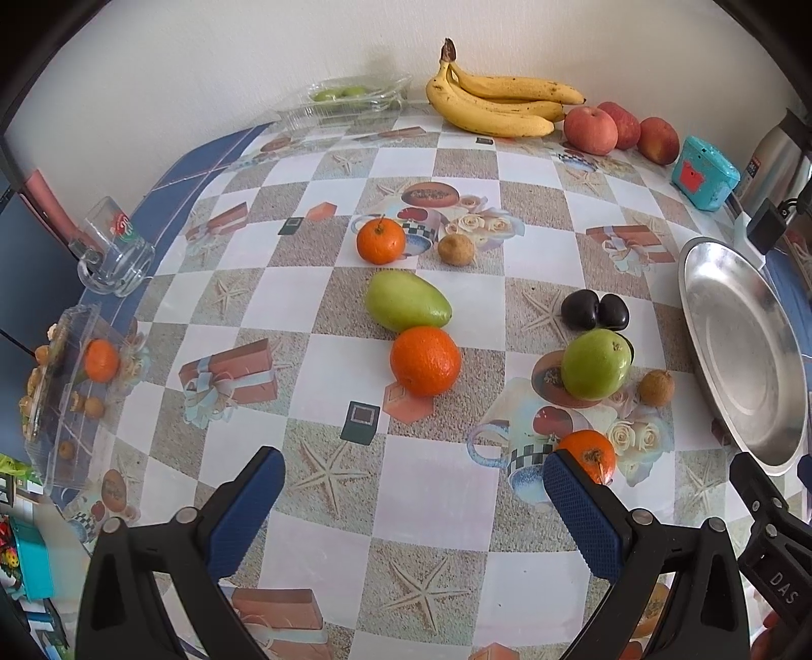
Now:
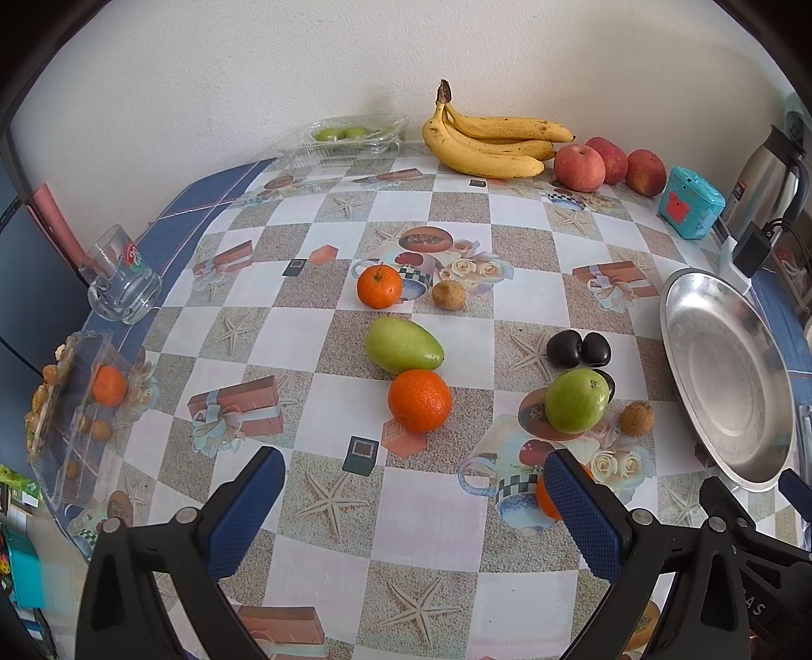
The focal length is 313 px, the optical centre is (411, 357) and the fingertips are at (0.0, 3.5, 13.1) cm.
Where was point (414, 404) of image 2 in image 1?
[419, 364]
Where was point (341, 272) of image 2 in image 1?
[341, 228]
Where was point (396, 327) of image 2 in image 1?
[399, 281]
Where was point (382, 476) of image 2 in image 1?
[384, 445]
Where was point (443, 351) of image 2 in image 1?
[450, 307]
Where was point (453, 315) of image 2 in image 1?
[461, 271]
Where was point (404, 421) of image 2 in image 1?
[408, 384]
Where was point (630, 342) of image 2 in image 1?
[647, 307]
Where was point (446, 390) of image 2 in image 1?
[454, 349]
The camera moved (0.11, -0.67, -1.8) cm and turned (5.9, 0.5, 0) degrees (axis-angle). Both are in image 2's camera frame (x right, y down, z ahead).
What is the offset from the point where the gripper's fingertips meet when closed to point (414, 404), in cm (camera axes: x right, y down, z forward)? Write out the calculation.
In image 1: (419, 364)
Lens distortion: small
Without the rotation = (419, 364) rotated by (-5.9, -0.5, 0) degrees = (416, 396)
Parallax in y = 396 - 404 = -8 px, too small to triangulate
Estimated depth ≈ 17.8 cm
Right of the camera = (x - centre x) * depth / focal length = (414 - 411) * 17.8 / 313 = 0.2 cm
Down from the camera = (y - centre y) * depth / focal length = (404 - 357) * 17.8 / 313 = 2.7 cm
From the fingertips = (right, down, depth) - fingertips = (0.2, 2.7, 17.8) - (0.0, 3.5, 13.1) = (0.2, -0.8, 4.7) cm
If I closed now, would that point be between the fingertips? no
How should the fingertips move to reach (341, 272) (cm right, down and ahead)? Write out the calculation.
In image 1: (341, 228)
Lens distortion: small
Without the rotation = (341, 228) rotated by (-5.9, -0.5, 0) degrees = (341, 264)
Parallax in y = 264 - 272 = -8 px, too small to triangulate
Estimated depth ≈ 28.2 cm
Right of the camera ≈ -6.6 cm
Down from the camera ≈ -8.0 cm
From the fingertips = (right, down, depth) - fingertips = (-6.6, -8.0, 28.2) - (0.0, 3.5, 13.1) = (-6.6, -11.5, 15.1) cm
If I closed now, would that point be between the fingertips? no
